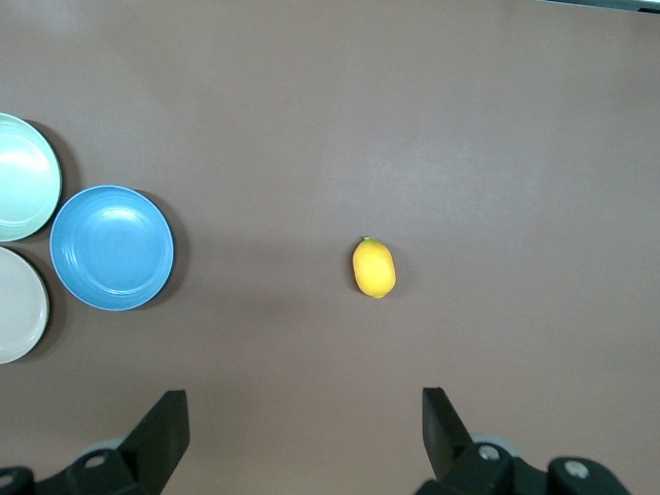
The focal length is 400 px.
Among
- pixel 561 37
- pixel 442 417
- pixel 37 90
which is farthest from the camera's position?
pixel 37 90

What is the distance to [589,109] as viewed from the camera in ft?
1.945

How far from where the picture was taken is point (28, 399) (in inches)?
26.46

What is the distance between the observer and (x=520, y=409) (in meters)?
0.639

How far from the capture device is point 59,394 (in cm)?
66.9

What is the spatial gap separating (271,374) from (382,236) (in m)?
0.287

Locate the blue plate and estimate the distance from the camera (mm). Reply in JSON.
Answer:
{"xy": [111, 248], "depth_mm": 633}

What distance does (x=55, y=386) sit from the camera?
66.8 cm

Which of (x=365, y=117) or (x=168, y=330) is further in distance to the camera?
(x=168, y=330)

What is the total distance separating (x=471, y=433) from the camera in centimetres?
64.6

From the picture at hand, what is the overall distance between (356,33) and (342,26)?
23 millimetres

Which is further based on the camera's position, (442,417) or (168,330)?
(168,330)

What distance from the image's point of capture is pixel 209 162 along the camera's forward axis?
62.3 cm

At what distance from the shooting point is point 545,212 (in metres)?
0.609

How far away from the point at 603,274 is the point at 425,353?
302mm

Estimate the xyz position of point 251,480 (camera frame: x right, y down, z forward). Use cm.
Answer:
(-13.7, 39.0, 66.9)

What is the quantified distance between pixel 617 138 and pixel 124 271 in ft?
2.589

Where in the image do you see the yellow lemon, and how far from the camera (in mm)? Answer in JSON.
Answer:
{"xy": [374, 268], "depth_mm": 560}

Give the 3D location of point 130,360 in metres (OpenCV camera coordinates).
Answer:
(-0.336, 0.185, 0.658)
